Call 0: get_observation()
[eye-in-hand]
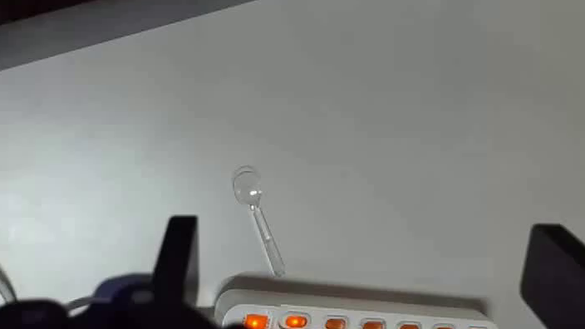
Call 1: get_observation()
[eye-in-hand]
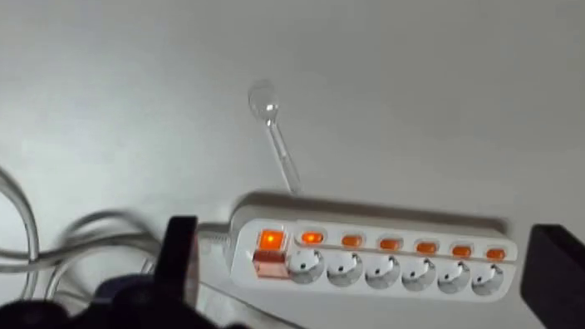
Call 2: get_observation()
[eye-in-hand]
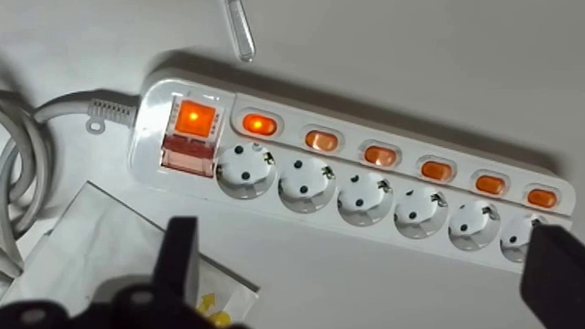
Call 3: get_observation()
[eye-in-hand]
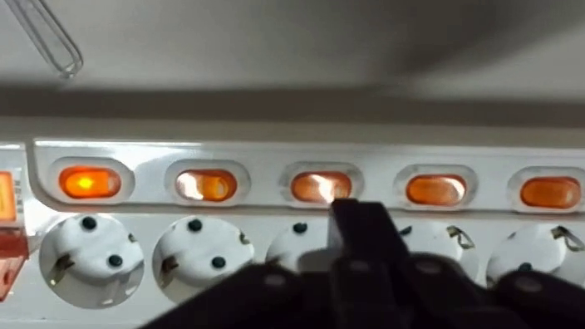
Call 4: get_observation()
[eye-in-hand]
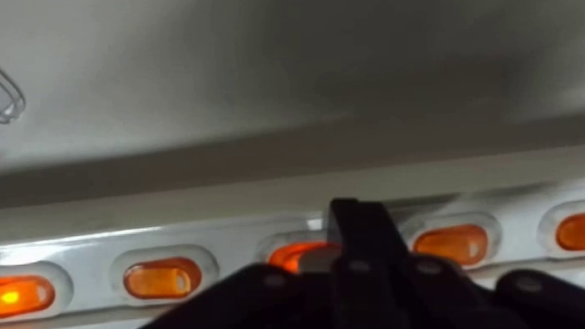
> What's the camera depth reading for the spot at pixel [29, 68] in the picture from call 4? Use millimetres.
Depth: 184 millimeters.
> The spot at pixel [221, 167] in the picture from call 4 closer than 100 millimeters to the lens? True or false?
false
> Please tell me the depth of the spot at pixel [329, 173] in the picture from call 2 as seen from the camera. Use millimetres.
Roughly 409 millimeters.
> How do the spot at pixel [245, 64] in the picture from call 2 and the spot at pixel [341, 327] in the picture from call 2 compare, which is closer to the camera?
The spot at pixel [245, 64] in the picture from call 2 is closer to the camera.
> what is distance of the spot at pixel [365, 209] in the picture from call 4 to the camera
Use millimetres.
161 millimeters from the camera.
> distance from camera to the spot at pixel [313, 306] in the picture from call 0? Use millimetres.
602 millimeters.
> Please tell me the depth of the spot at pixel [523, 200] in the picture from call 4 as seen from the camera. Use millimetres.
176 millimeters from the camera.
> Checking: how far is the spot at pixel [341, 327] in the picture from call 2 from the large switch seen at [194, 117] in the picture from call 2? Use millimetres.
It's about 220 millimeters.
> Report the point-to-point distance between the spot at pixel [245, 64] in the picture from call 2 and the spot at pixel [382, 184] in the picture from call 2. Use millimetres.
About 122 millimeters.
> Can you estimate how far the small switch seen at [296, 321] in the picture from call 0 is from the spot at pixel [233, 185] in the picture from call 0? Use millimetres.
roughly 146 millimeters
